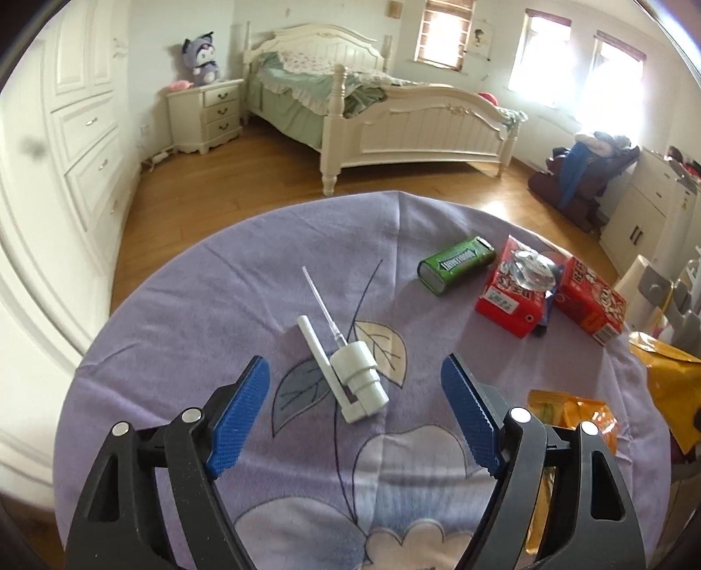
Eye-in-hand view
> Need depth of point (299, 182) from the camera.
Around 146.0 cm.
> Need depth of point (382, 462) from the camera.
Around 11.8 cm.
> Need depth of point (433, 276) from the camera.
Around 19.7 cm.
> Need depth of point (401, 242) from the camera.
Around 23.1 cm.
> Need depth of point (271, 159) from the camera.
Around 167.5 cm.
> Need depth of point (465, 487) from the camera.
Around 10.9 cm.
